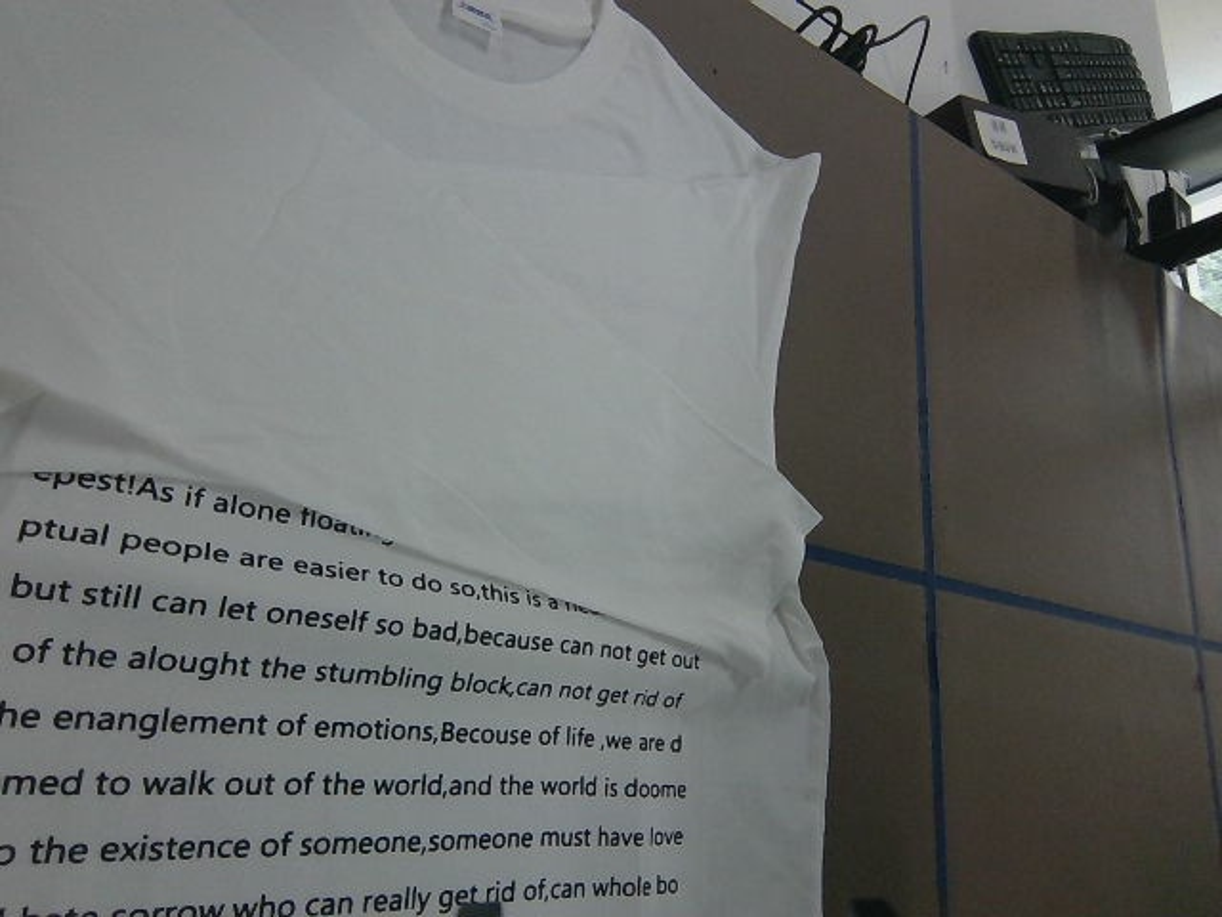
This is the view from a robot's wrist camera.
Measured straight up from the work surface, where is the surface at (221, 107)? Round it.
0 centimetres
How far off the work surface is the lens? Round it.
39 centimetres
